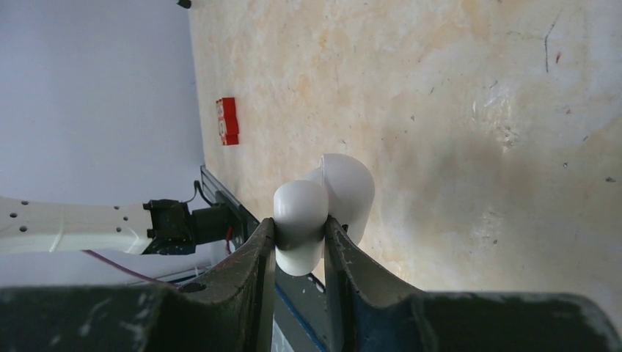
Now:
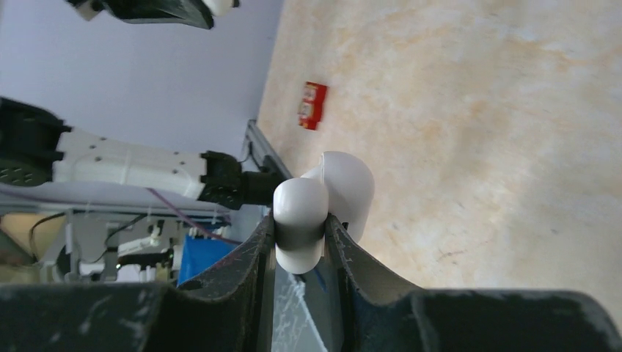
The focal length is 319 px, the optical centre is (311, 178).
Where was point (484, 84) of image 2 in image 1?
[321, 14]
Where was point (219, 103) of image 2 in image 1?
[164, 158]
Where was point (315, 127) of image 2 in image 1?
[237, 141]
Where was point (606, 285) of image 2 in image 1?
[467, 147]
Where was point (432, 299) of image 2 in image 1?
on the gripper
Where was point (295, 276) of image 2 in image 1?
hidden
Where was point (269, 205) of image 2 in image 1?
[227, 238]
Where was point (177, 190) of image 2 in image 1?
[119, 247]
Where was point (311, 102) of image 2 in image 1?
[223, 118]
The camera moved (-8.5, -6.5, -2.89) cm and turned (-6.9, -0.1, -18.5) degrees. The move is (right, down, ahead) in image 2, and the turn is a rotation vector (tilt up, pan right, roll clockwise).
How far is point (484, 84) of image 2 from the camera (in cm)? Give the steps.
Match in image 1: (321, 14)
Lens distortion: small
Corrected for the turn = (321, 14) rotated by (6.9, 0.1, 18.5) degrees = (384, -24)
Shift in y = -24 - 84 = -108 px
Pixels from centre = -24 - 178 = -202 px
Depth = (focal length * move down - pixels from centre * move ahead) / shift = (319 * (-6.5) - (-202) * (-2.89)) / (-108) = (-2073.5 - 583.78) / (-108) = -2657.28 / (-108) = 24.6 cm
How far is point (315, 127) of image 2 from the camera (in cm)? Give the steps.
Match in image 1: (237, 141)
Lens distortion: small
Corrected for the turn = (237, 141) rotated by (6.9, 0.1, 18.5) degrees = (258, 80)
Shift in x = 258 - 315 = -57 px
Pixels from centre = 258 - 311 = -53 px
Depth = (focal length * move right - pixels from centre * move ahead) / shift = (319 * (-8.5) - (-53) * (-2.89)) / (-57) = (-2711.5 - 153.17) / (-57) = -2864.67 / (-57) = 50.3 cm
